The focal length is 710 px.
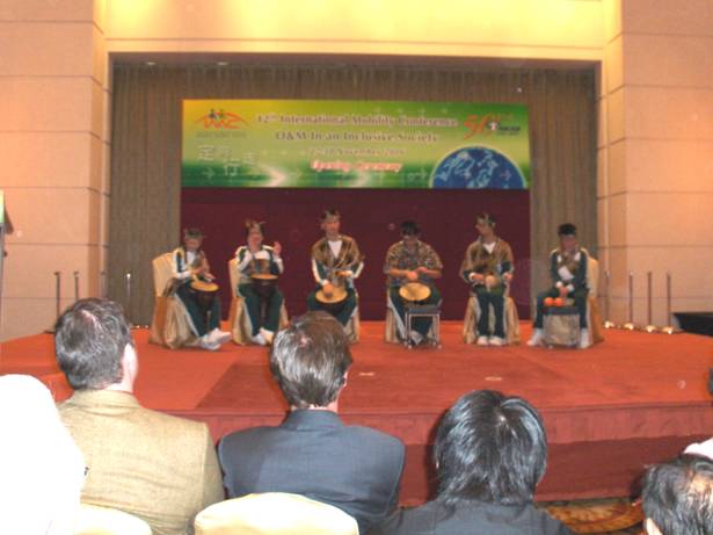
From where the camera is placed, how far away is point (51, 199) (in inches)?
338

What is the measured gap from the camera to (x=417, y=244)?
7035 millimetres

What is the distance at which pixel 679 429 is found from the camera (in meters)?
3.67

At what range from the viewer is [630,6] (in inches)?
350

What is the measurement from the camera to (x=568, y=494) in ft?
11.6

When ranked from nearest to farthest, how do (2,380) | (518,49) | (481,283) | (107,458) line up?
1. (2,380)
2. (107,458)
3. (481,283)
4. (518,49)

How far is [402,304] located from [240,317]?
157 cm

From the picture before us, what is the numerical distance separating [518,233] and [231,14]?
16.0 ft

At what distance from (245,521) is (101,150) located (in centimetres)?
873

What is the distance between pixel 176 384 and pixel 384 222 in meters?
6.02

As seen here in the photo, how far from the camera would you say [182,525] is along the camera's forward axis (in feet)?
5.37

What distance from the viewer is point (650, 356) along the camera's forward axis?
18.9ft

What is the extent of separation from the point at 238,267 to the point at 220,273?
3215 mm

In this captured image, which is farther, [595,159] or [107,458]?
[595,159]

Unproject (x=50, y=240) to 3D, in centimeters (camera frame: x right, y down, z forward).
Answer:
(-370, -32, 858)

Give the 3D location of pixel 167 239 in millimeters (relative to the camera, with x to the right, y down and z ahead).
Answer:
(-2600, -383, 9766)

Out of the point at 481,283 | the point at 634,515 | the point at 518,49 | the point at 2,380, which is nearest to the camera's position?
the point at 2,380

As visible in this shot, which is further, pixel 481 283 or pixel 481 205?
pixel 481 205

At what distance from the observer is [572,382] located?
4.45m

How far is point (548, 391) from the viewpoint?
4109 mm

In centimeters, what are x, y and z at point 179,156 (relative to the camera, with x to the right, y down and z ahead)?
(-245, -154, 980)

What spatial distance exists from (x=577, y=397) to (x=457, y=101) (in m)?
6.61

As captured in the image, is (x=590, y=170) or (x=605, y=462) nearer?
(x=605, y=462)
